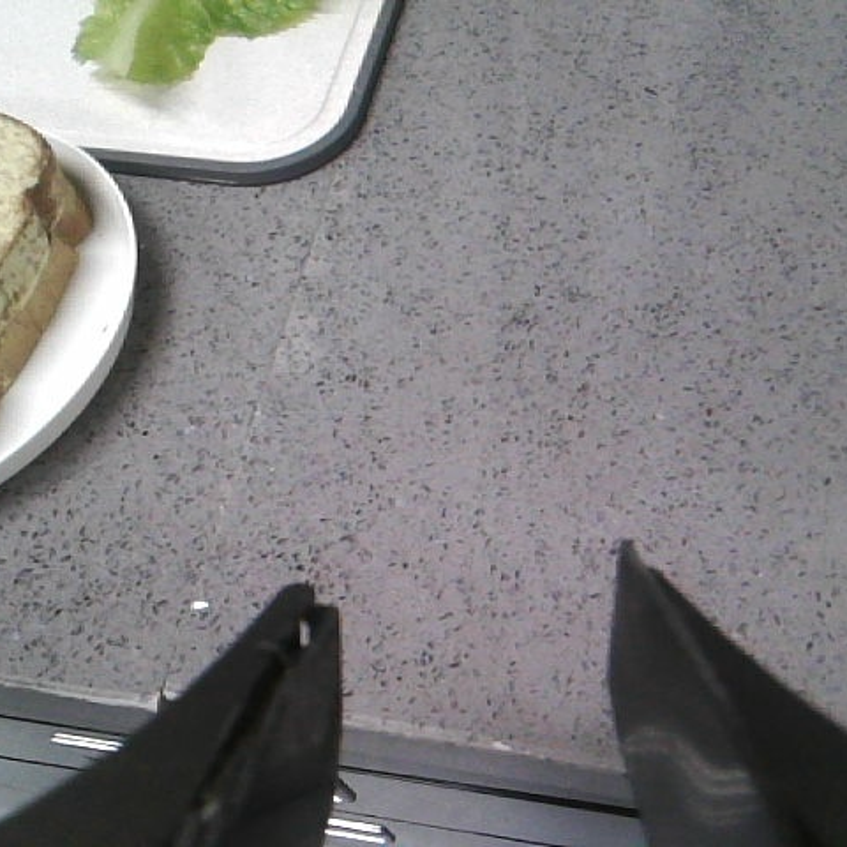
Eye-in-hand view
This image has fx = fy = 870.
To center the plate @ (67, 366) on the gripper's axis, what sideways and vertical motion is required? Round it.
13 cm left, then 2 cm down

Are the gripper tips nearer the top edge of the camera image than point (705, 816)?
Yes

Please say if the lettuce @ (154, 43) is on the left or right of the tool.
Left

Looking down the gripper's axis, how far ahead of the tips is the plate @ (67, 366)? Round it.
18 cm

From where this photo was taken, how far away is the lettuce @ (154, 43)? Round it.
36 cm

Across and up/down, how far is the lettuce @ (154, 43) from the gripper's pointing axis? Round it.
13 cm left, then 8 cm up

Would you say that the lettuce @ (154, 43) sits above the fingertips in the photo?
Yes

